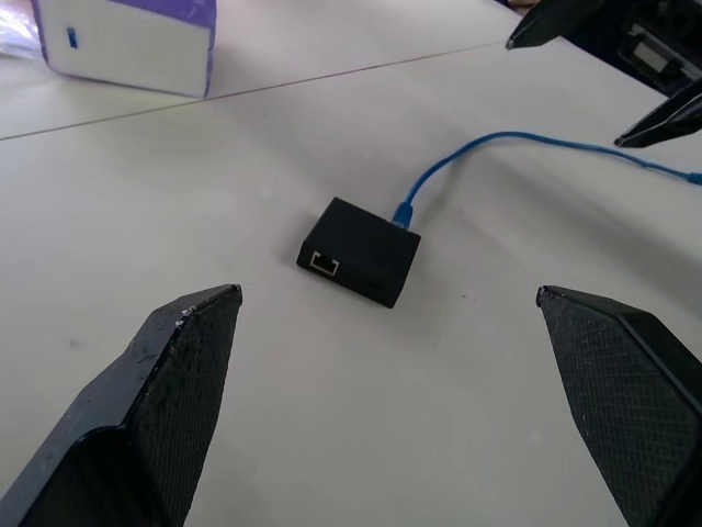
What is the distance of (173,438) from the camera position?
0.07 meters

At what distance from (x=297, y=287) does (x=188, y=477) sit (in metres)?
0.15

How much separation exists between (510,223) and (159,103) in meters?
0.25

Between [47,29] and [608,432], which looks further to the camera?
[47,29]

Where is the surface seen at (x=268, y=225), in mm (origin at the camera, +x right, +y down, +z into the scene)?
(-47, -22, 240)

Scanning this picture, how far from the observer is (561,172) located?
38.3cm

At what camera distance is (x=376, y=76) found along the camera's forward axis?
412 millimetres

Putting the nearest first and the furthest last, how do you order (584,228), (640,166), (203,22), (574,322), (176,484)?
(176,484) → (574,322) → (203,22) → (584,228) → (640,166)

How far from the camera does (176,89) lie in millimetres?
295

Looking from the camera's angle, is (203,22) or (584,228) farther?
(584,228)

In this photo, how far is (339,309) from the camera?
0.21 m

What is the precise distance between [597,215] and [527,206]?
2.70 inches

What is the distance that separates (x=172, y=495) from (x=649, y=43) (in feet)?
0.90

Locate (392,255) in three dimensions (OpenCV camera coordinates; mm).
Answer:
(20, -6, 226)

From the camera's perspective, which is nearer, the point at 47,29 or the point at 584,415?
the point at 584,415

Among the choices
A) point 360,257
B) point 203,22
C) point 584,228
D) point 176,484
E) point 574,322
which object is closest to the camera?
point 176,484

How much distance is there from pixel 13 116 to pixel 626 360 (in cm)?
30.3

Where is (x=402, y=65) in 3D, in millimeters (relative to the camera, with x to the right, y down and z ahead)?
(51, -209, 449)

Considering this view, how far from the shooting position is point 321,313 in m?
0.21

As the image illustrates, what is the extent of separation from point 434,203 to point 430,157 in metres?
0.06

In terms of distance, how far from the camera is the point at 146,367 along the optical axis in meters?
0.06

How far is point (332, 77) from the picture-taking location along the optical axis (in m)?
0.38

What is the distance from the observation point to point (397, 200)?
0.940ft
